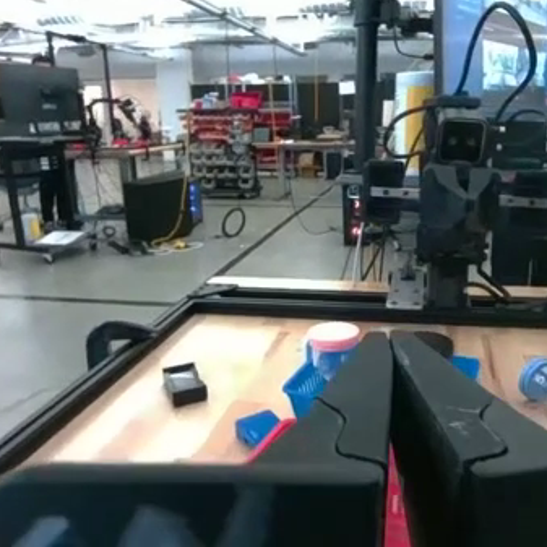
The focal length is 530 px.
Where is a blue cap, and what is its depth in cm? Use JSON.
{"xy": [536, 387], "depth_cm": 51.1}
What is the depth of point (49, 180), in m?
4.277
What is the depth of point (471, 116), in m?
0.521
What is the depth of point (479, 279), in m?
0.874
